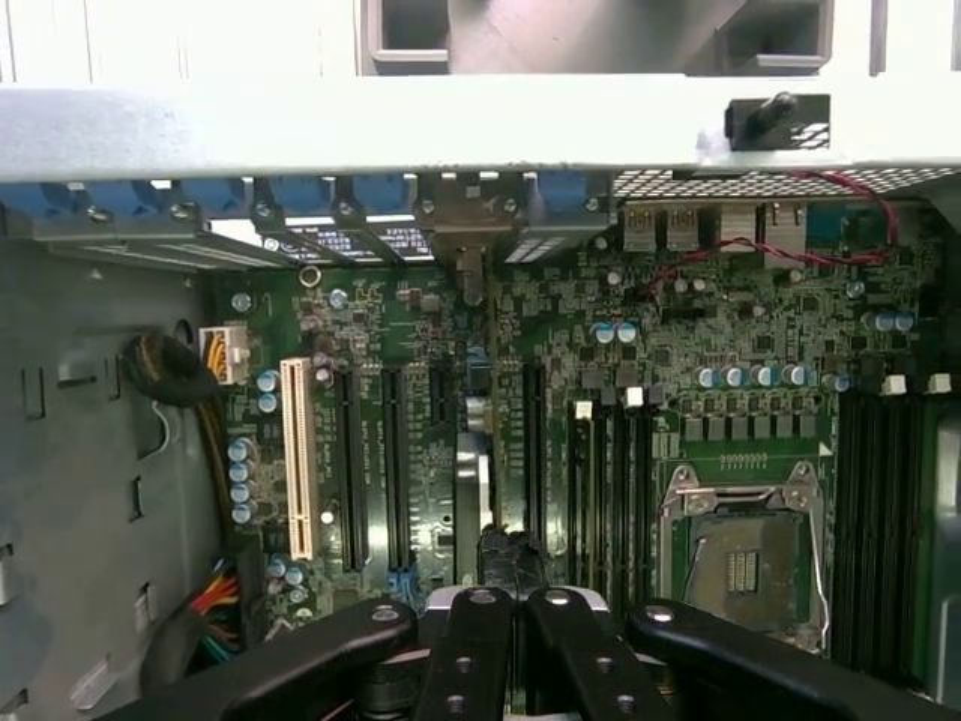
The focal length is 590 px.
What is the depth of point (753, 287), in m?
0.261
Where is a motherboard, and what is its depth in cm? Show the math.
Location: (632, 404)
Endpoints: (228, 422), (840, 428)
Apparent size = √((840 − 228)² + (428 − 422)²) = 612 px
Actual size ≈ 27.5 cm
Depth = focal length × actual size ÷ apparent size = 590 × 27.5 ÷ 612 = 26.5 cm
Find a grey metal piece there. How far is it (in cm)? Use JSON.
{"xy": [101, 521], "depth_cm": 18.4}
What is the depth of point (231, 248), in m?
0.184
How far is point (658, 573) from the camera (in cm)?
27.0
